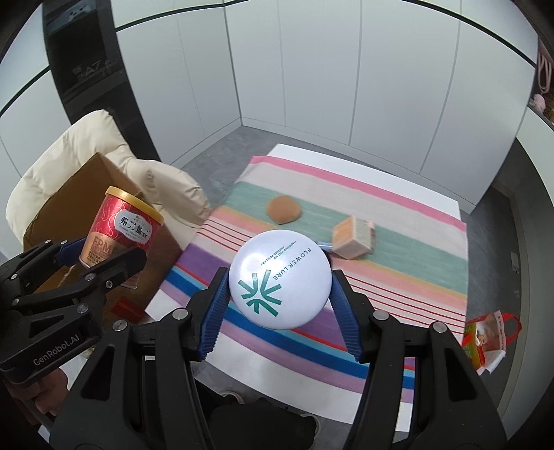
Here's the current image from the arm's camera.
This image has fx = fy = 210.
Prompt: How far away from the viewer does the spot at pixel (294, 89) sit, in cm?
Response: 114.0 centimeters

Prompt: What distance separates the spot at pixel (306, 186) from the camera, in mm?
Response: 476 millimeters

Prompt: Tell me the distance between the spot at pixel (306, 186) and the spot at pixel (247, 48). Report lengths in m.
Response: 1.221 meters

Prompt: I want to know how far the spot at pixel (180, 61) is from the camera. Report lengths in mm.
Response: 902 millimeters

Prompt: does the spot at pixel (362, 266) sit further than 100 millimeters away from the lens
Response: yes

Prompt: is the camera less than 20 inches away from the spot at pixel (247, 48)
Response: no

